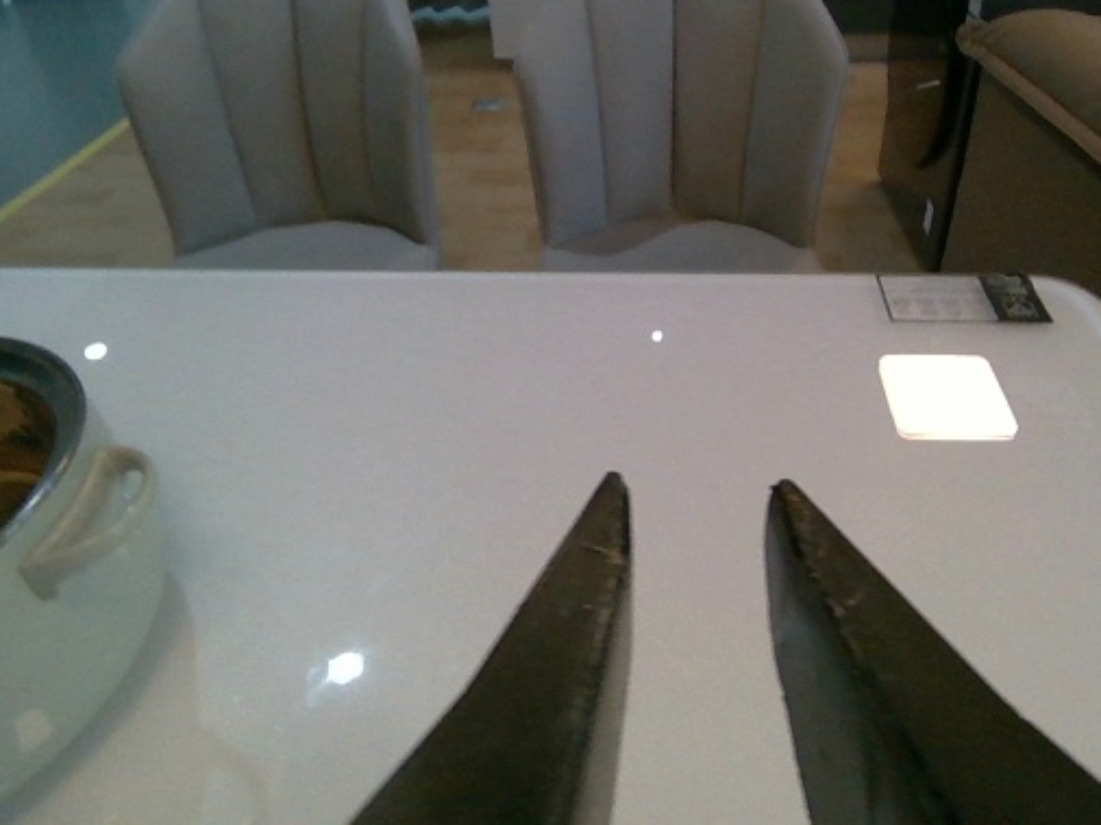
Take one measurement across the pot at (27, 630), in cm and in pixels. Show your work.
Physical size ≈ 20.3 cm
Edges: (46, 349), (46, 765)
Size in pixels = 765 - 349 = 416 px
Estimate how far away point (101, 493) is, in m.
0.405
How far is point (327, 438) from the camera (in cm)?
63.1
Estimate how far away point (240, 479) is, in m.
0.592
